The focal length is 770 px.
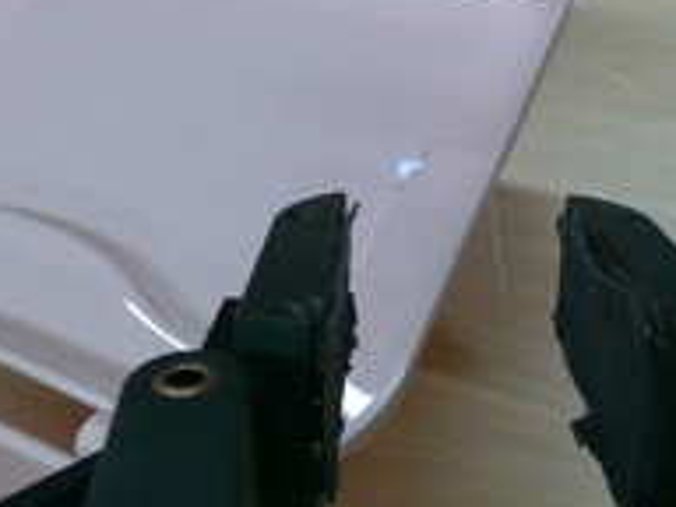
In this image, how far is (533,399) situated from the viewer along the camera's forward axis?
241mm

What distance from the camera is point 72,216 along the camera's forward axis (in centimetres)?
21.0

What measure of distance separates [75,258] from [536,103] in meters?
0.17

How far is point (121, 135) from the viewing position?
0.22 metres

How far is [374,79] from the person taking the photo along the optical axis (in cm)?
20.6

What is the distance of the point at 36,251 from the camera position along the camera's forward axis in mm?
197

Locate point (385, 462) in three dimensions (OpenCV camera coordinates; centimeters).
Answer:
(1.6, 6.6, 24.8)

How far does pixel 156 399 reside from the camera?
69 mm

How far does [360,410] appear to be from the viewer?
0.13 metres

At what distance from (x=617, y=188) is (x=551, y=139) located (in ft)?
0.10

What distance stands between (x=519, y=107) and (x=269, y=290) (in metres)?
0.11

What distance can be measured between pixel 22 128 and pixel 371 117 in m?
0.11

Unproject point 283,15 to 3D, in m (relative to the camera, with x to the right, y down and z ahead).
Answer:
(-0.016, -0.071, 0.225)

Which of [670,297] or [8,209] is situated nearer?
[670,297]

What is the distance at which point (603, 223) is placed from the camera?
91 mm

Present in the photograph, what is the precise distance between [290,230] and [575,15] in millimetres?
241

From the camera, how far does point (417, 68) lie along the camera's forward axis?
204mm

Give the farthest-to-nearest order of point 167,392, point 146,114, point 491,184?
point 146,114 → point 491,184 → point 167,392

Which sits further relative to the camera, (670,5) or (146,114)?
(670,5)

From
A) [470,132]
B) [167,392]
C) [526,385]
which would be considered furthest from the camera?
[526,385]

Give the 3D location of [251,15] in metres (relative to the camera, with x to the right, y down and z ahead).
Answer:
(-0.026, -0.072, 0.229)

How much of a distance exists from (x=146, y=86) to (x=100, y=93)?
0.01 m

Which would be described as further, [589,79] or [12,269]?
[589,79]
